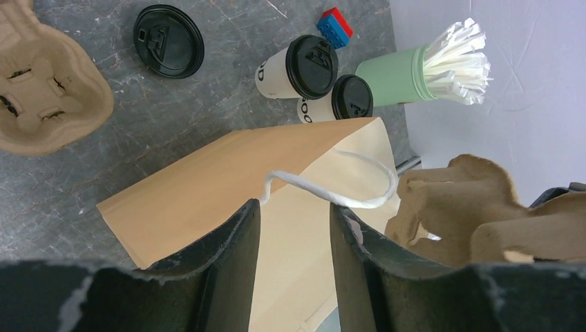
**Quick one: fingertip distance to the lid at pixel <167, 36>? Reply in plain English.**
The Euclidean distance from the gripper fingertips to the lid at pixel <167, 36> is 35.1 centimeters.

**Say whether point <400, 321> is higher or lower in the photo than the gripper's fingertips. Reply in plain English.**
Point <400, 321> is lower in the photo.

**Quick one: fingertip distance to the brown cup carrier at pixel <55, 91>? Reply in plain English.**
The Euclidean distance from the gripper fingertips to the brown cup carrier at pixel <55, 91> is 30.4 centimeters.

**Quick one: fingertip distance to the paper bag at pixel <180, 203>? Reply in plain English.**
The Euclidean distance from the gripper fingertips to the paper bag at pixel <180, 203> is 14.7 centimeters.

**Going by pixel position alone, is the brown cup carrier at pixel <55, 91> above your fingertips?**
Yes.

